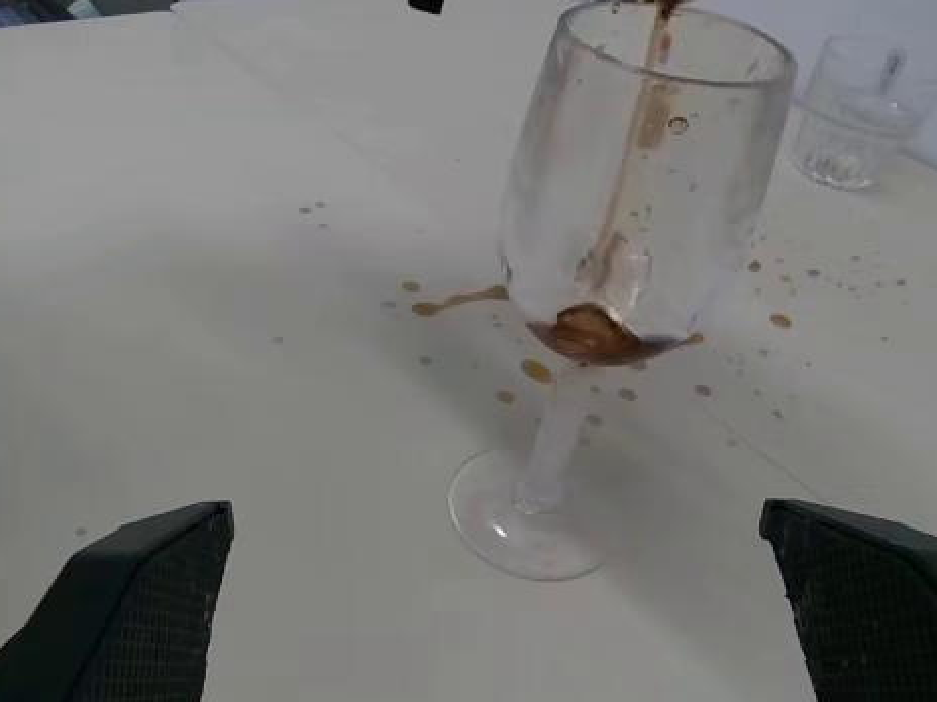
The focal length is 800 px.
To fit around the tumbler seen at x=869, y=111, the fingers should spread 3.1in.
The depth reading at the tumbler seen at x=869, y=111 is 20.8in.
